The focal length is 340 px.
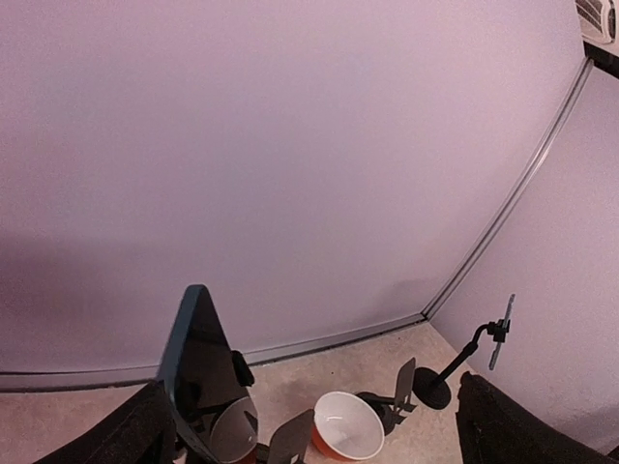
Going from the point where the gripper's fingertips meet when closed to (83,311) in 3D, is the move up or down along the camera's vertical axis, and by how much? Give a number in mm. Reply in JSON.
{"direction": "down", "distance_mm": 38}

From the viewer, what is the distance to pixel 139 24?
0.198m

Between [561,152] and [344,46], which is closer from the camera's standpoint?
[344,46]

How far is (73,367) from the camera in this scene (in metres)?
0.349

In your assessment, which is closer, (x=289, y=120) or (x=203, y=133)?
(x=203, y=133)

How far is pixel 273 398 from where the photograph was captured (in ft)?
1.575

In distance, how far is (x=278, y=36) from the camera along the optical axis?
267 millimetres

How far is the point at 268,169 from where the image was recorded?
356mm

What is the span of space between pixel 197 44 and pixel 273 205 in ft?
0.663

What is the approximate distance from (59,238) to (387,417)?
22.07 inches

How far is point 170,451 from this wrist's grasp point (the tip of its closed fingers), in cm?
5.0

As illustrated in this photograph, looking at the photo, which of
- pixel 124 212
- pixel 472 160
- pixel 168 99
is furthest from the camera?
pixel 472 160

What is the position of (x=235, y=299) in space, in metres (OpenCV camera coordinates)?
(-0.102, 0.091, 0.453)

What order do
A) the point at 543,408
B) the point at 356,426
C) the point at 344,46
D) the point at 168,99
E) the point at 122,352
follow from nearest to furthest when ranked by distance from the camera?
the point at 168,99 < the point at 344,46 < the point at 122,352 < the point at 356,426 < the point at 543,408

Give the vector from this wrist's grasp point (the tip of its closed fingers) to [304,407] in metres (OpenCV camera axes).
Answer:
(-0.011, 0.225, 0.398)

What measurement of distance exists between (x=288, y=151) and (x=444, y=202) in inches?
15.79

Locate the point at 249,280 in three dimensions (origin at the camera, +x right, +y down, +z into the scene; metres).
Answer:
(-0.082, 0.064, 0.446)

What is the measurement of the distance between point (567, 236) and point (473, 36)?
2.112ft

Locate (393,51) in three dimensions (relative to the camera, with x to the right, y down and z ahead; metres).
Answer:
(0.094, -0.206, 0.344)

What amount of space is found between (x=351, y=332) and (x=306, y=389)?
0.248 metres

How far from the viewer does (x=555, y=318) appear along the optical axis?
2.435ft

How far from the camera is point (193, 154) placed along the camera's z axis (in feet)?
0.967

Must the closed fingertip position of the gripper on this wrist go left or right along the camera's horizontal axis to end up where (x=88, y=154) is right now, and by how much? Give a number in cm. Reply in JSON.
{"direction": "left", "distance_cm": 18.3}

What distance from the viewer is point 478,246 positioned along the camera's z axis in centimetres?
91.5

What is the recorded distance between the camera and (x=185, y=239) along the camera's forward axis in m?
0.346

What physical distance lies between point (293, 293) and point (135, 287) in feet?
0.818
